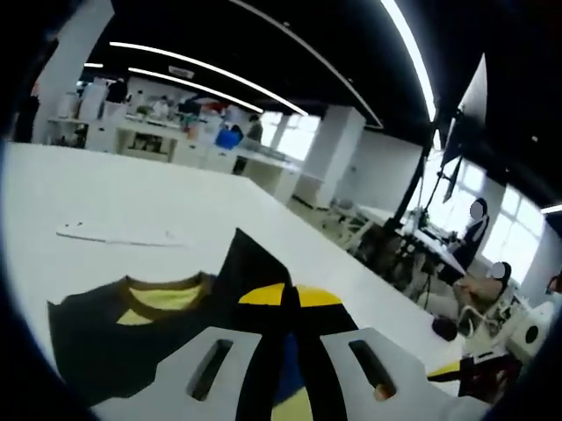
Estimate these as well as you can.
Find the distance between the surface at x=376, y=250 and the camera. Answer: Around 0.696 m
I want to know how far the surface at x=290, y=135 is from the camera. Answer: Around 5.360 m
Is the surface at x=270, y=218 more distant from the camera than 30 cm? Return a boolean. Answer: True
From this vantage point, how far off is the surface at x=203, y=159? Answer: Around 1.972 m
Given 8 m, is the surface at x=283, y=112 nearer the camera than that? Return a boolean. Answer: True
